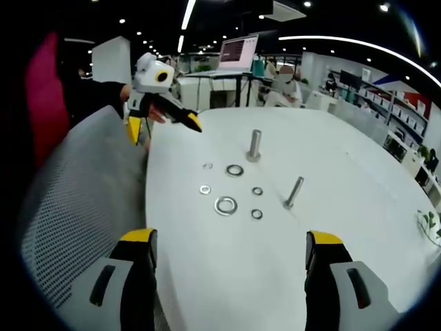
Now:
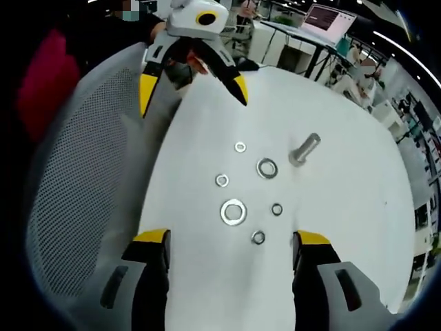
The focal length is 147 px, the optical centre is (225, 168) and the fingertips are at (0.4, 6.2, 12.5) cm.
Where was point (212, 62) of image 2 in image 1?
[169, 109]
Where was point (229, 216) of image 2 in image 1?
[223, 209]
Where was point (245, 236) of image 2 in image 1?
[245, 217]
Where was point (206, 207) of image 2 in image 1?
[201, 210]
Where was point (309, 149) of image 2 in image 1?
[257, 142]
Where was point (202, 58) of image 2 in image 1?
[160, 110]
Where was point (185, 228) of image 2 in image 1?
[192, 230]
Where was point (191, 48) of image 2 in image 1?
[152, 103]
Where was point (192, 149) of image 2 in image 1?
[172, 179]
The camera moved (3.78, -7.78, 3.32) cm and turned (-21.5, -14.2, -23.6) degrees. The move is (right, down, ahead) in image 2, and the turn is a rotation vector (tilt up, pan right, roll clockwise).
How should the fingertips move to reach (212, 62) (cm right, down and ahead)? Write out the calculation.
Match in image 1: (169, 109)
Lens distortion: too large to triangulate
Depth by eye ≈ 17.6 cm
Right of the camera ≈ -2.0 cm
Down from the camera ≈ -15.9 cm
Offset = (right, down, depth) − fingertips = (-2.0, -15.9, 17.6) − (0.4, 6.2, 12.5) = (-2.4, -22.1, 5.1) cm
Between the fingers? no
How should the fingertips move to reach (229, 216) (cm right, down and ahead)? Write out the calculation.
Match in image 1: (223, 209)
Lens distortion: small
Without the rotation = (223, 209) rotated by (21.5, 14.2, 23.6) degrees = (254, 158)
Parallax in y = 158 − 216 = -58 px
Pixels from centre = 158 − 168 = -10 px
Depth = (focal length × move down − pixels from centre × move ahead) / parallax = (147 × (-7.78) − (-10) × 3.32) / (-58) = (-1143.66 − (-33.2)) / (-58) = -1110.46 / (-58) = 19.1 cm
Right of the camera ≈ 0.5 cm
Down from the camera ≈ 6.4 cm
Offset = (right, down, depth) − fingertips = (0.5, 6.4, 19.1) − (0.4, 6.2, 12.5) = (0.1, 0.2, 6.6) cm
Between the fingers? no
